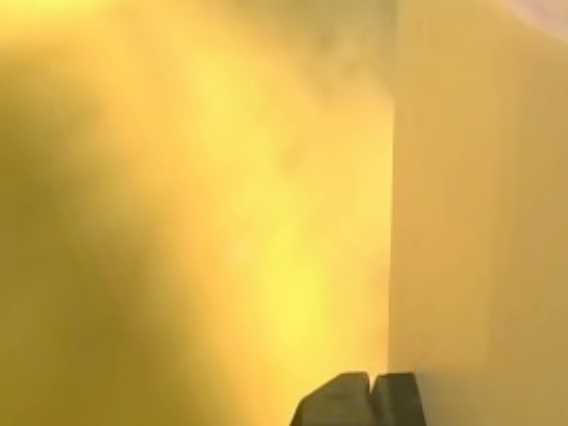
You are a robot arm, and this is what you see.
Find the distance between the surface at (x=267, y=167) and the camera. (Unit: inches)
approximately 6.8 in
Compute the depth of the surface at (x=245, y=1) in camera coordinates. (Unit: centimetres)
approximately 19.0 cm
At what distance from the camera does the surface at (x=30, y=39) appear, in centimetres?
approximately 13.1 cm
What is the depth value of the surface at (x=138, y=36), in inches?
approximately 6.1 in
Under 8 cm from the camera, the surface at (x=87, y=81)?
no
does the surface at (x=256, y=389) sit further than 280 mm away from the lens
no
